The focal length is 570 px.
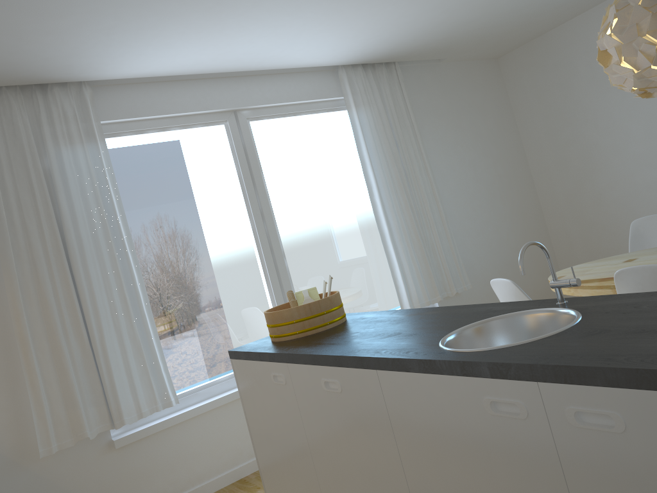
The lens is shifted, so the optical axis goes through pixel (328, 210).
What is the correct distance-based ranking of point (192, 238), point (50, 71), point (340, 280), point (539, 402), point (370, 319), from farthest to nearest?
point (340, 280) → point (192, 238) → point (50, 71) → point (370, 319) → point (539, 402)

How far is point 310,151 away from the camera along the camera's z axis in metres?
4.58

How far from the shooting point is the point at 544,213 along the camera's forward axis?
19.0 ft

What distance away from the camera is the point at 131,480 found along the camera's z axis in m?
3.35

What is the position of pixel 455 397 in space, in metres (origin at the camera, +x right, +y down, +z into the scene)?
(0.33, 0.49, 1.48)

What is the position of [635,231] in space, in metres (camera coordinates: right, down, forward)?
(2.26, 0.15, 4.17)

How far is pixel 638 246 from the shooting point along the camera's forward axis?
13.6 feet

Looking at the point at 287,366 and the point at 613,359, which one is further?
the point at 287,366

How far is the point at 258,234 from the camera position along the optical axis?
4.16m

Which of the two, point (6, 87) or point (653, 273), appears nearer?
point (653, 273)

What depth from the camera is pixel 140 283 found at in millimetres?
3577

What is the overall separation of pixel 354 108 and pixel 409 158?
25.7 inches

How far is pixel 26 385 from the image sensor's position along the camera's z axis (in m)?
3.11

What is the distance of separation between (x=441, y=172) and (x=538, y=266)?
145cm

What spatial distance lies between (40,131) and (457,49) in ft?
11.5

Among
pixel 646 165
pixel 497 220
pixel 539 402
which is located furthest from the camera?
pixel 497 220

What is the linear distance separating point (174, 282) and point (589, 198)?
12.7 feet

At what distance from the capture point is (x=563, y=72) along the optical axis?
5.33 meters

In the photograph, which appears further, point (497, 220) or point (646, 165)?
point (497, 220)

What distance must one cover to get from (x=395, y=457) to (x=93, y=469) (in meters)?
2.28

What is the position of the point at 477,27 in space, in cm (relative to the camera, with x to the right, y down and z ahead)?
(122, -150, 466)

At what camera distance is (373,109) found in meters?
4.79

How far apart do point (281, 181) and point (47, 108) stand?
1679 millimetres
